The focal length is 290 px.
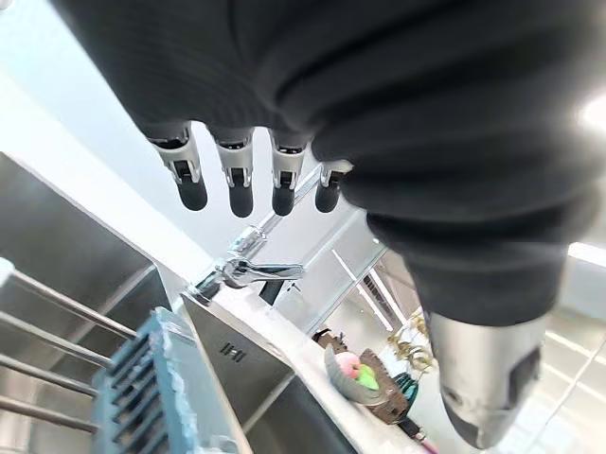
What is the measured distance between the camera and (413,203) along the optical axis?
0.190ft

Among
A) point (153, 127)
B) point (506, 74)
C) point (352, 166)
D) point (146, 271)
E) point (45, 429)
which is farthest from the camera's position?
point (146, 271)

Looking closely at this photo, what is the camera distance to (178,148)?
135 millimetres

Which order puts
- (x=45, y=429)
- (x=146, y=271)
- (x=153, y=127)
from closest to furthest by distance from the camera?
(x=153, y=127) < (x=45, y=429) < (x=146, y=271)

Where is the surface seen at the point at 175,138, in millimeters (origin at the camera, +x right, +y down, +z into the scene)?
(-56, -40, 122)

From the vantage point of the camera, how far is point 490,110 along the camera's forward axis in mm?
42

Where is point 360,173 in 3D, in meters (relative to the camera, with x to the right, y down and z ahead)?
(0.011, -0.013, 0.063)

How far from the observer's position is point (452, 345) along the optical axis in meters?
0.076

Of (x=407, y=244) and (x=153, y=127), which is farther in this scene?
(x=153, y=127)

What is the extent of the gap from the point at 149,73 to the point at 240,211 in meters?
0.153

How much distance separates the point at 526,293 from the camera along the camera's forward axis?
0.197ft

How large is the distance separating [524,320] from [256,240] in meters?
0.484

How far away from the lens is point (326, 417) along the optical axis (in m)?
0.505

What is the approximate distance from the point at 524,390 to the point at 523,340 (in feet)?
0.074

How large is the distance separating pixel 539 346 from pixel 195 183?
0.542 ft

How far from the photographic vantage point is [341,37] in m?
0.043

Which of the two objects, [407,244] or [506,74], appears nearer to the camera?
[506,74]

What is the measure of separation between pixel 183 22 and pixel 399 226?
0.062 metres

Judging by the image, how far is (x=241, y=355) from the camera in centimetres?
48.0

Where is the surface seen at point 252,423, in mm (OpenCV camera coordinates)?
(-106, 355, 533)

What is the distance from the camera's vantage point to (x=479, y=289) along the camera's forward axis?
2.41 inches

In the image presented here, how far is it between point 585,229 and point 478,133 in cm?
3.2

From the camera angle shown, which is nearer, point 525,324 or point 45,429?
point 525,324
